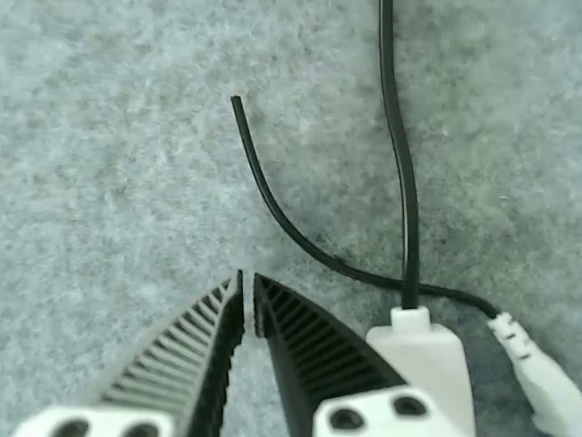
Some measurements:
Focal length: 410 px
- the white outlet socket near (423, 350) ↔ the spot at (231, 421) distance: 7 centimetres
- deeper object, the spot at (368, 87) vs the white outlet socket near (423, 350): the spot at (368, 87)
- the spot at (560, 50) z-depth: 14 centimetres
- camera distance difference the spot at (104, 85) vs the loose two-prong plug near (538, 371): 3 centimetres
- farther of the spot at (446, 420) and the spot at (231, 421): the spot at (231, 421)
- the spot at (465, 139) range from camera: 14 centimetres
